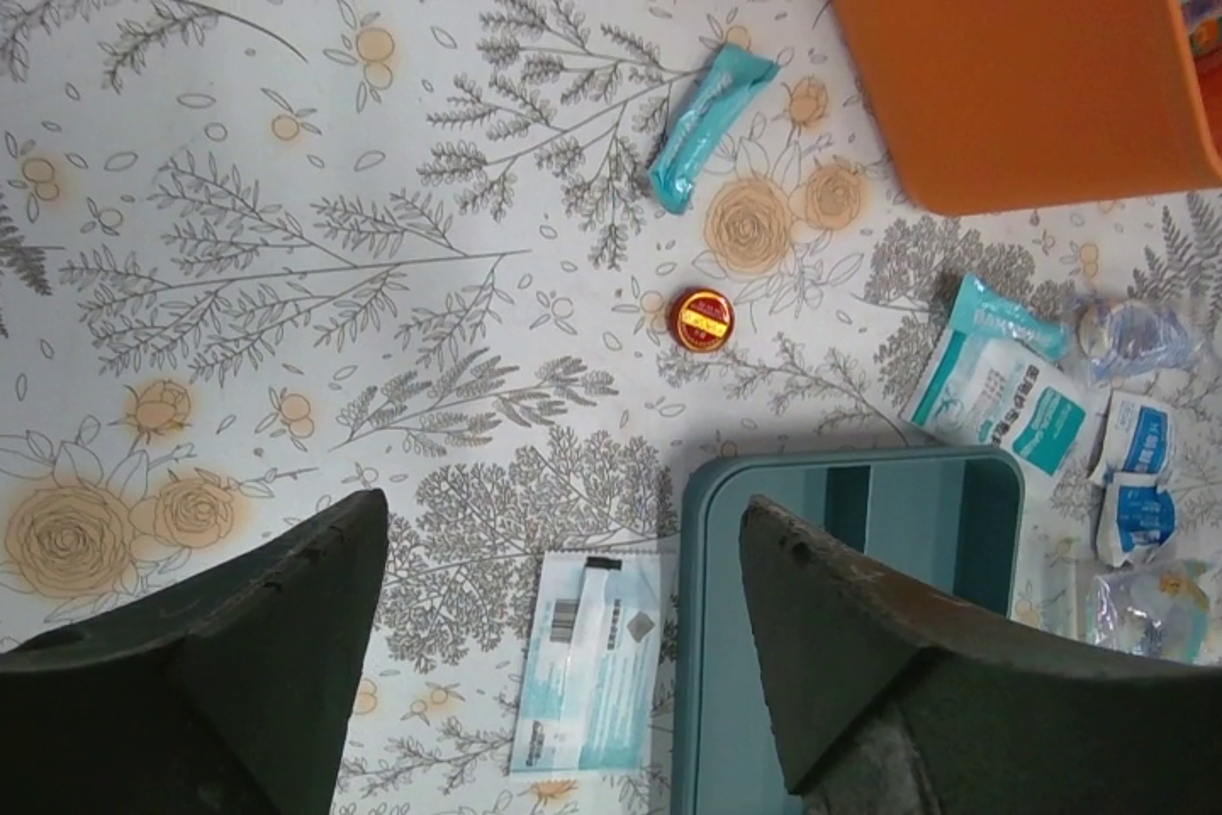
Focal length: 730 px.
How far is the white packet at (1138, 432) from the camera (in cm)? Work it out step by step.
Actual size ≈ 3.9 cm
Opposite edges: (1128, 473), (1148, 397)
Apparent size = √((1148 − 1128)² + (473 − 397)²) = 79 px
Depth = focal length × actual size ÷ apparent size = 730 × 3.9 ÷ 79 = 36.0 cm
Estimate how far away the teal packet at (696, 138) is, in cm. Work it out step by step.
Actual size ≈ 6.8 cm
Opposite edges: (657, 197), (753, 55)
Apparent size = √((753 − 657)² + (197 − 55)²) = 171 px
Depth = focal length × actual size ÷ apparent size = 730 × 6.8 ÷ 171 = 29.0 cm
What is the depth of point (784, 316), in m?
0.309
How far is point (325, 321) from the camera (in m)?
0.264
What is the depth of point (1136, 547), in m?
0.366
